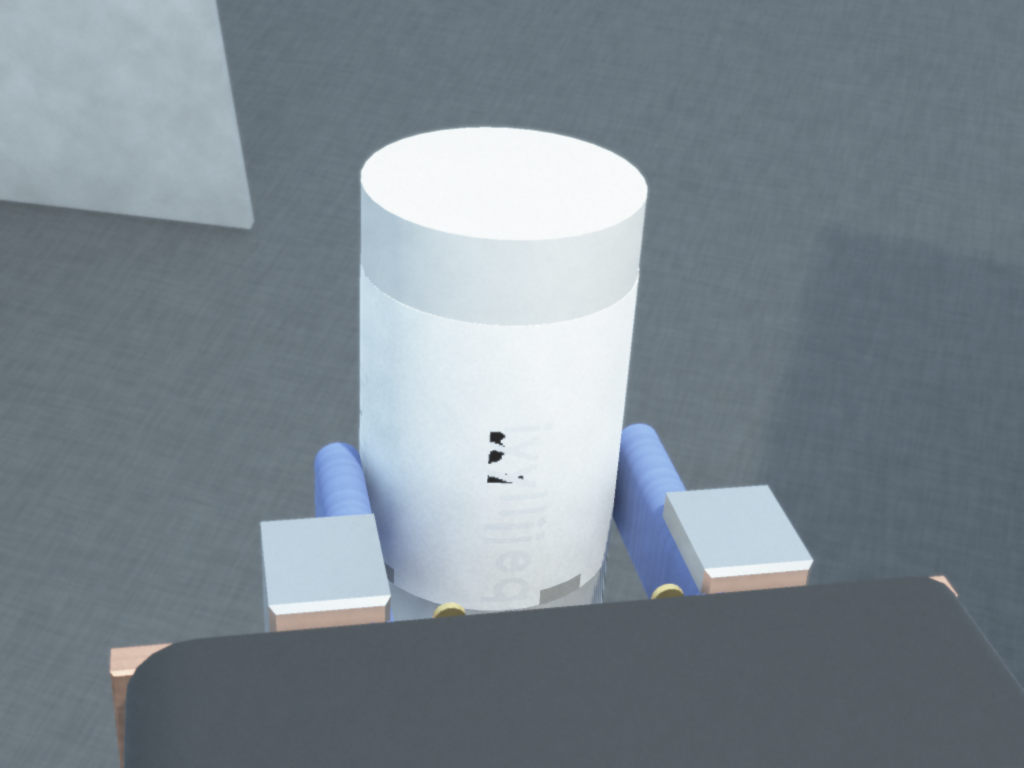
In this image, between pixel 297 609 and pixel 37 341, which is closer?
pixel 297 609

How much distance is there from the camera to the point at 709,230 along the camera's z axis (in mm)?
1641

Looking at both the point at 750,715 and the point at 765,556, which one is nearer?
the point at 750,715

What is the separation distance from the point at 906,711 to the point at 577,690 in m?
0.04

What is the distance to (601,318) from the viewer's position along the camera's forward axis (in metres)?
0.24

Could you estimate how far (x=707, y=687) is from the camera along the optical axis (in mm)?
204

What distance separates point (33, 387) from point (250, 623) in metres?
0.38

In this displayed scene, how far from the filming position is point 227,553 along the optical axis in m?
1.34

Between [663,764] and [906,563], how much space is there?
1.19 m

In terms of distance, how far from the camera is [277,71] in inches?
73.13

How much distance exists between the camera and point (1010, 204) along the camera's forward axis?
1667 millimetres

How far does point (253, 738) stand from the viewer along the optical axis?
191 mm

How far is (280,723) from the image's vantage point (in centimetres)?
19.4

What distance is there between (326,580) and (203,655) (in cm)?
2.8

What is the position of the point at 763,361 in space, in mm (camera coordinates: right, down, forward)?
(254, -23, 1500)

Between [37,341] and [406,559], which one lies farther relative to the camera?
[37,341]

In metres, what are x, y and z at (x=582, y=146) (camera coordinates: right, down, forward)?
(0.012, -0.042, 0.263)
